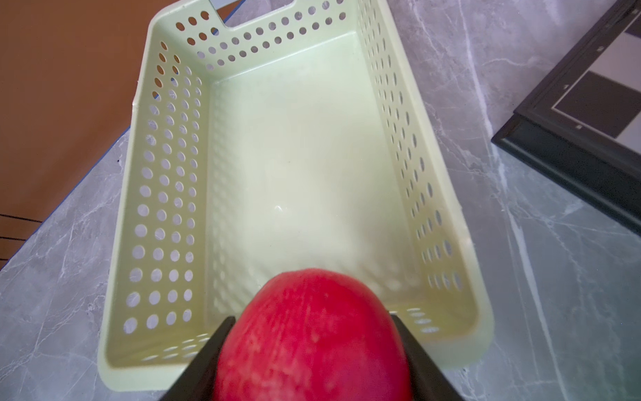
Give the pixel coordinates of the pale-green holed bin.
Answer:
(384, 100)

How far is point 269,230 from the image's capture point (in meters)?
0.215

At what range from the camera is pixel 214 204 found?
23.7 cm

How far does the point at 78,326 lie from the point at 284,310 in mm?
317

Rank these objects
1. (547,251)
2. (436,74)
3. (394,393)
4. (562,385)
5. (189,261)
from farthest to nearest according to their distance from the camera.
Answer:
1. (436,74)
2. (189,261)
3. (547,251)
4. (562,385)
5. (394,393)

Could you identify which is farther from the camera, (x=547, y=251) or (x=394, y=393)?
(x=547, y=251)

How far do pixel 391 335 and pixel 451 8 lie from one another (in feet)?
1.007

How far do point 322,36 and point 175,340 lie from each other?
0.301 m

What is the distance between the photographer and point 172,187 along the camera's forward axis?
0.202m

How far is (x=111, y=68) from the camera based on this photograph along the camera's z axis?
1.033ft

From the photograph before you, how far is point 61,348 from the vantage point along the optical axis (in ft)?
0.781

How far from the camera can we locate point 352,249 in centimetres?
19.4

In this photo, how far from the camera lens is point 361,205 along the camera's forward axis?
0.664ft

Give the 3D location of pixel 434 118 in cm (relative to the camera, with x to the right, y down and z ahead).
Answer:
(10.3, -7.0, 21.5)

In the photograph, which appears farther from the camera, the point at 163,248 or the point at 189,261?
the point at 189,261

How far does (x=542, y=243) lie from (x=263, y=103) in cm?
27.3

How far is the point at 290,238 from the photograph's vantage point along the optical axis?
0.683 feet

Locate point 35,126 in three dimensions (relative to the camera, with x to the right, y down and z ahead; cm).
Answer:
(-37.7, -9.1, 29.3)
